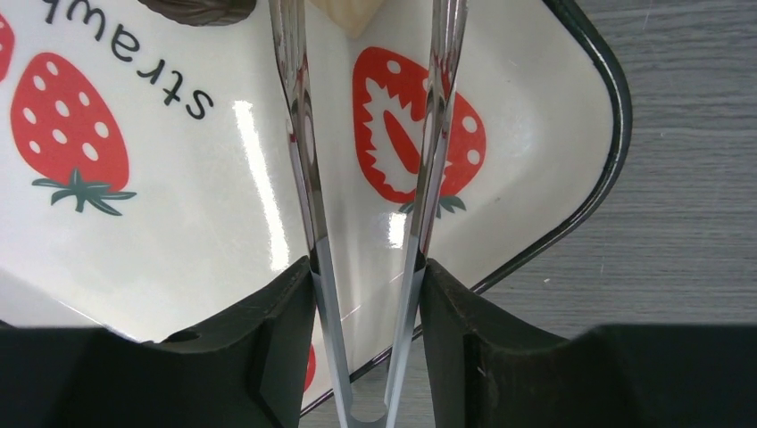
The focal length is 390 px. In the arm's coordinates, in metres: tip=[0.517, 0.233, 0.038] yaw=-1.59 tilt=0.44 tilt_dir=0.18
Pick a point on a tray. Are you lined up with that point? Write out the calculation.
Tray: at (151, 220)
Where the gripper would land: (369, 246)
Offset right in the picture ≈ -0.095 m
Offset up in the picture ≈ 0.008 m
Picture right, in the arm's axes = (cos(yaw), sin(yaw)) = (cos(-1.59), sin(-1.59)) = (-0.019, -1.000)
Picture up, in the arm's axes = (-sin(yaw), cos(yaw)) = (1.000, -0.019)
Move = offset right * picture right + offset up * picture up = -0.095 * (-0.019, -1.000) + 0.008 * (1.000, -0.019) = (0.010, 0.095) m
Goal = tip + move = (0.517, 0.233) + (0.010, 0.095) = (0.527, 0.328) m
Length of the move = sqrt(0.010^2 + 0.095^2) = 0.096 m
Lined up (within 0.02 m)? 0.096 >= 0.02, so no
